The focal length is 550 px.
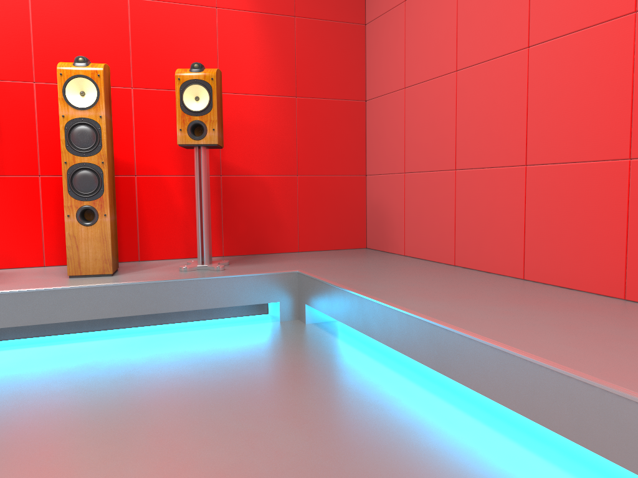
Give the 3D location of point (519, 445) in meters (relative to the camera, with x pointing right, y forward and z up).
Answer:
(0.51, 1.41, -0.53)

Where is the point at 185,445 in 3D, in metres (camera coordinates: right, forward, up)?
(-0.35, 1.43, -0.54)

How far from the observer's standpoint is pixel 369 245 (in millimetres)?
3771

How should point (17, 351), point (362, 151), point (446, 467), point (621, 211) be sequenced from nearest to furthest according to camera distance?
point (446, 467) < point (621, 211) < point (17, 351) < point (362, 151)

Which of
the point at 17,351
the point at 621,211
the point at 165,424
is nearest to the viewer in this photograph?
the point at 165,424

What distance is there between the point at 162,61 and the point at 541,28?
2055mm

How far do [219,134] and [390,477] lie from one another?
6.63ft

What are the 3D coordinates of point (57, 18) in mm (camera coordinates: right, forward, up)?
(-1416, 2986, 1190)

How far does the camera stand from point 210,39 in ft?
10.8

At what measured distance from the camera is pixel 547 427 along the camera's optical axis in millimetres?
1275

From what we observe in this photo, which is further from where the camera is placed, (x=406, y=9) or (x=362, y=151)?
(x=362, y=151)

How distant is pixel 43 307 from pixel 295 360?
112 cm

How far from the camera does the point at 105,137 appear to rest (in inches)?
103

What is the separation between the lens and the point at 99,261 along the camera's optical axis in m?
2.66

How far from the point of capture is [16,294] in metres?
2.31

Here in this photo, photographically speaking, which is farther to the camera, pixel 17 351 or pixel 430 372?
pixel 17 351

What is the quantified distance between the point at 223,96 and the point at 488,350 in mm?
2454

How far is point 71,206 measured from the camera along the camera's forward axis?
2614mm

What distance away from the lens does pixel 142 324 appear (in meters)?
2.71

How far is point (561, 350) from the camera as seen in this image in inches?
54.2

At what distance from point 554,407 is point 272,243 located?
2.47 metres

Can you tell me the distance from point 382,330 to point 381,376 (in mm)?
161

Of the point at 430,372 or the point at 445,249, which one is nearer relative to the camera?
the point at 430,372
